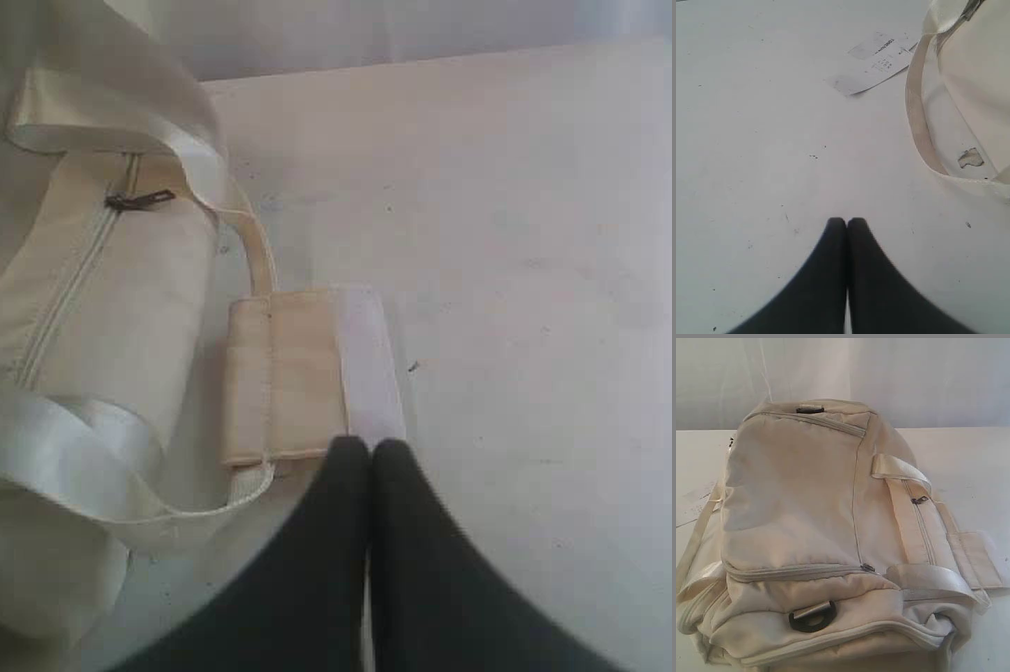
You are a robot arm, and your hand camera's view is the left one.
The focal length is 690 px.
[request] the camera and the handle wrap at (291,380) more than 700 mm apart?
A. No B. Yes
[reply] A
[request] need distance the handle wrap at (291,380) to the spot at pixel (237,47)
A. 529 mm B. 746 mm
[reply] A
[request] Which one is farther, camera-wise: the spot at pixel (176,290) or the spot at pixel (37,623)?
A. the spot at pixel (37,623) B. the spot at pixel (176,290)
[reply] B
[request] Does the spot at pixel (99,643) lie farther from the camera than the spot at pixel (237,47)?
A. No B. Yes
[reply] A
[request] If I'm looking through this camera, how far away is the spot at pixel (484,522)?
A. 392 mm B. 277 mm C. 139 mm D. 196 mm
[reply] B
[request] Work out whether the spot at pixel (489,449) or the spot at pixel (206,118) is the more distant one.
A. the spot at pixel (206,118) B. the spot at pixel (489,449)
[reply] A
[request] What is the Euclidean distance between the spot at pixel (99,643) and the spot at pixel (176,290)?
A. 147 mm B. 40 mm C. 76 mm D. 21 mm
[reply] A
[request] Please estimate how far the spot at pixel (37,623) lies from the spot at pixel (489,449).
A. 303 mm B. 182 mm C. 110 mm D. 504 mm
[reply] B
